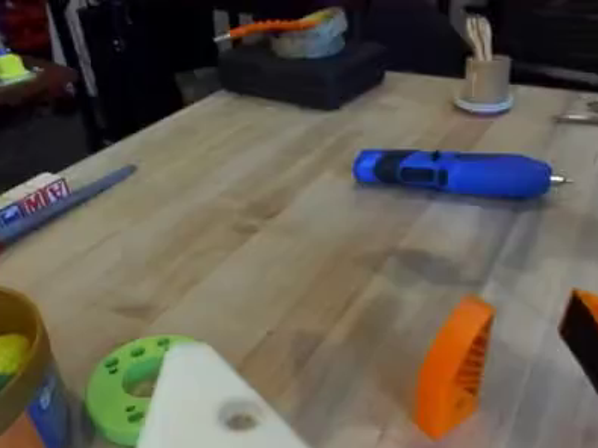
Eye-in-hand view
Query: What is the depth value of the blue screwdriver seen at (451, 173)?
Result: 22.6 in
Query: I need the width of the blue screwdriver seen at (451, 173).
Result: 1.7 in
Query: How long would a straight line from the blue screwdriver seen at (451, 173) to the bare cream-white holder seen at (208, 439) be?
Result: 18.9 in
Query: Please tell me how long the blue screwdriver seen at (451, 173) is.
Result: 9.0 in
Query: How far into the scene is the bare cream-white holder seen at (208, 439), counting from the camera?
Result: 6.1 in
